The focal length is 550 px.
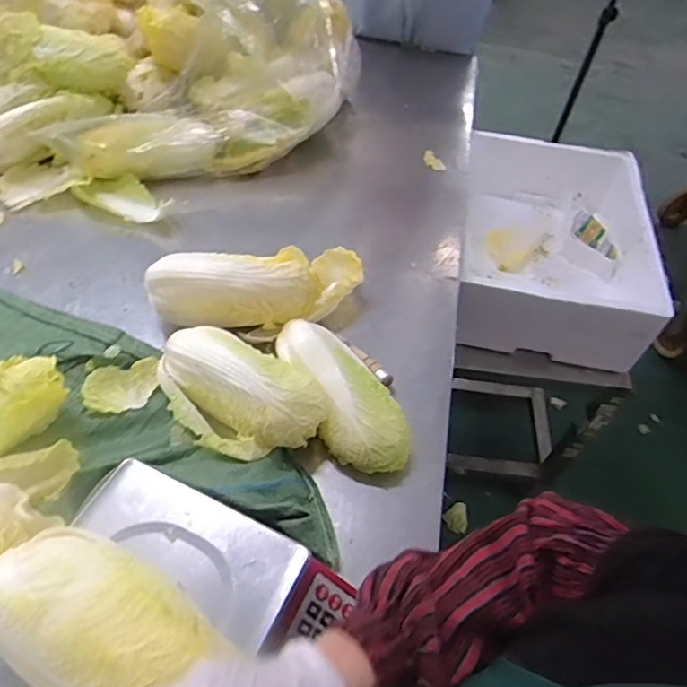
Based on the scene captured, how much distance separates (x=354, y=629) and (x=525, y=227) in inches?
52.90

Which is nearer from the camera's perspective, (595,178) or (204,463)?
(204,463)

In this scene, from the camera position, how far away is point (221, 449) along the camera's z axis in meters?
0.658

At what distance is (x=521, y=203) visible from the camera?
1.481 m

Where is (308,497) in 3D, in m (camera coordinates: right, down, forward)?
(-0.043, 0.188, 0.666)

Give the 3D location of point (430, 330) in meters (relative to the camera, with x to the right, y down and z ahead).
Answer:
(0.143, -0.021, 0.901)

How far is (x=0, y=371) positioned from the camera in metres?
0.671

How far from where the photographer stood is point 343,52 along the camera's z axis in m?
1.198

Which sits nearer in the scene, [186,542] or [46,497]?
[186,542]

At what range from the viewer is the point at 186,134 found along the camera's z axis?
1.048 m

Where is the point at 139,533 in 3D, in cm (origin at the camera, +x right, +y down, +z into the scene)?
(-19.7, 18.3, 52.6)

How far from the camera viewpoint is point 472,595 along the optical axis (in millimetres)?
357

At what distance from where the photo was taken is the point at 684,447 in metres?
1.698

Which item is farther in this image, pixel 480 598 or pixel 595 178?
pixel 595 178

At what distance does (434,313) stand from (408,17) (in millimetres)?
982

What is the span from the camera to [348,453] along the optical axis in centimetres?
67.9

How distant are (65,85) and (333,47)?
53.4 centimetres

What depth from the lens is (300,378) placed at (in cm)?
70.3

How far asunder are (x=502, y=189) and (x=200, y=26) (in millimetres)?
840

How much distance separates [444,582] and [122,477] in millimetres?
355

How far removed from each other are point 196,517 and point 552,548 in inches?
13.07

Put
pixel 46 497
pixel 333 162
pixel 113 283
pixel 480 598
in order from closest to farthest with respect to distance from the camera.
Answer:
pixel 480 598
pixel 46 497
pixel 113 283
pixel 333 162

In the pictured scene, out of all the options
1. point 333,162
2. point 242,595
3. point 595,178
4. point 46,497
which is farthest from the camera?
point 595,178
